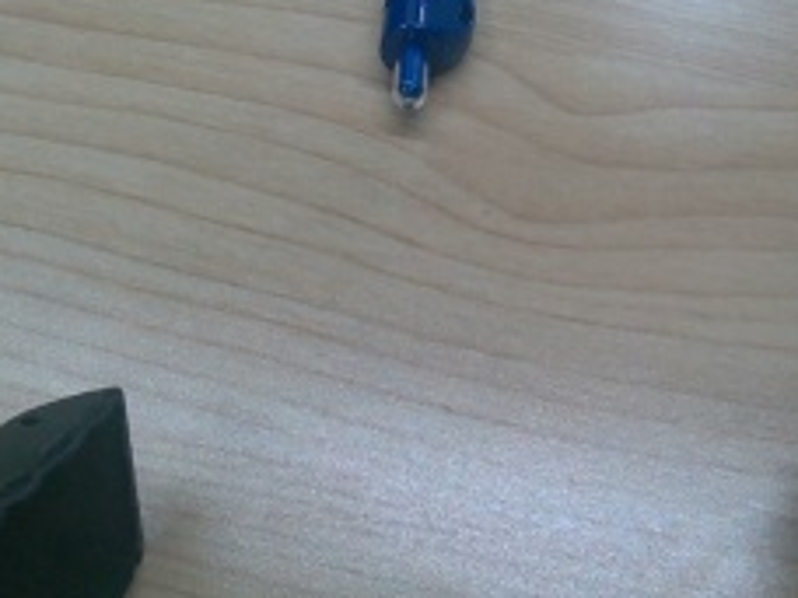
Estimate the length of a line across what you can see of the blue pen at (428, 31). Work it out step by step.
Physical size ≈ 1.5 cm
Opposite edges: (383, 31), (470, 31)
Size in the image = 470 − 383 = 87 px
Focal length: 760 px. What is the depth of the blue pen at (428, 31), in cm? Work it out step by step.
Depth = focal length × physical size / size in the image = 760 × 1.5 / 87 = 13.1 cm
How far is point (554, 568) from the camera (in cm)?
9.8
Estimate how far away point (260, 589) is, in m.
0.096
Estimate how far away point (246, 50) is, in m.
0.139
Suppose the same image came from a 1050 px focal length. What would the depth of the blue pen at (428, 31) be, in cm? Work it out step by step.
Depth = focal length × physical size / size in the image = 1050 × 1.5 / 87 = 18.1 cm
